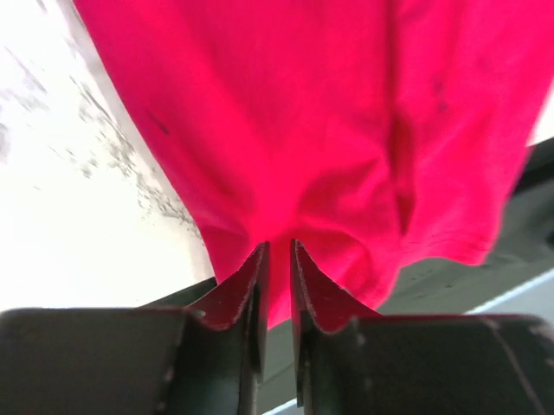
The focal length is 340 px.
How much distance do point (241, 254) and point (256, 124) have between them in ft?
0.217

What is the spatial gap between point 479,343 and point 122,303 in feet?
0.586

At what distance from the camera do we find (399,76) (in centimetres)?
15.7

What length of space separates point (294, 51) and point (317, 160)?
5.2cm

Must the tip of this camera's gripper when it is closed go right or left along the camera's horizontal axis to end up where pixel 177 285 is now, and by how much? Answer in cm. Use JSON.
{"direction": "left", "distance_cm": 5.4}

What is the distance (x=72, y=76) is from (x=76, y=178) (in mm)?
40

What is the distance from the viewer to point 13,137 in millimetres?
121

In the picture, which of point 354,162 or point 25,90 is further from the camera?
point 354,162

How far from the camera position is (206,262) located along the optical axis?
0.180 m

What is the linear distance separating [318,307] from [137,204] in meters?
0.104

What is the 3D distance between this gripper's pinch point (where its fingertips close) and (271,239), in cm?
2.9

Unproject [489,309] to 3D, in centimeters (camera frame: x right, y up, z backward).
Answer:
(19.8, -9.6, -32.0)

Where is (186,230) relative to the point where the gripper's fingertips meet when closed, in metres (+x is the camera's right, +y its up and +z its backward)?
(-0.045, 0.008, -0.016)

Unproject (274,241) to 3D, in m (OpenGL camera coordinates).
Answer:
(-0.004, -0.017, -0.179)

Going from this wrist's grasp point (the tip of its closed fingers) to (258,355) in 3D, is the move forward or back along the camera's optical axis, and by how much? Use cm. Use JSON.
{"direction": "back", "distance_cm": 5.6}

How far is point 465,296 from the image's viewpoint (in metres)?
0.292

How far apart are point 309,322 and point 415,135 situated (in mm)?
138

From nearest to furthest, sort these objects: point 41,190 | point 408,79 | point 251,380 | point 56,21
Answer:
point 251,380 → point 56,21 → point 41,190 → point 408,79

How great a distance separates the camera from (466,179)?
198 millimetres

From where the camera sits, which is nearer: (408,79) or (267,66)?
(267,66)

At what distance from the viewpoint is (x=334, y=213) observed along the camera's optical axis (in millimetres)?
180

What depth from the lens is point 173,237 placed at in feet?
0.541

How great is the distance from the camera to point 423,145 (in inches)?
7.02

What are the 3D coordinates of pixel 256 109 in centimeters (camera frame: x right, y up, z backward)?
(-1.1, 4.3, -14.6)

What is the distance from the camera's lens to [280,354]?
239mm

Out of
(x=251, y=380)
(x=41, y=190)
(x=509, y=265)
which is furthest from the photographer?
(x=509, y=265)

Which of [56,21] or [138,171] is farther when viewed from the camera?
[138,171]
